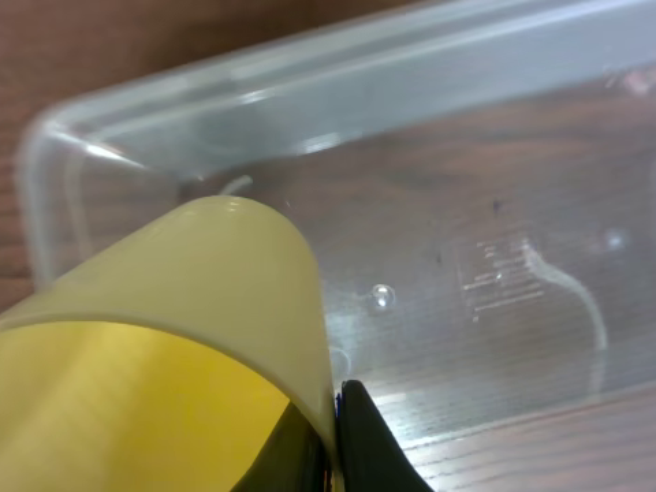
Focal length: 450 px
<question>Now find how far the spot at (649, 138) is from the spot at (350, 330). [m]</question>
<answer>roughly 0.176 metres</answer>
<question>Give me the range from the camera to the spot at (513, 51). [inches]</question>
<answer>roughly 8.5 inches</answer>
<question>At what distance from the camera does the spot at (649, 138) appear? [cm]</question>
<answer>roughly 22.0 centimetres</answer>
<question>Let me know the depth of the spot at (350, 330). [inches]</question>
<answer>roughly 8.8 inches</answer>
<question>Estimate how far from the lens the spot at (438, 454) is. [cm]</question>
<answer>roughly 22.8 centimetres</answer>
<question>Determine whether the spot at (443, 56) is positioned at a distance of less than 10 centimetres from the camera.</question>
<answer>nope</answer>
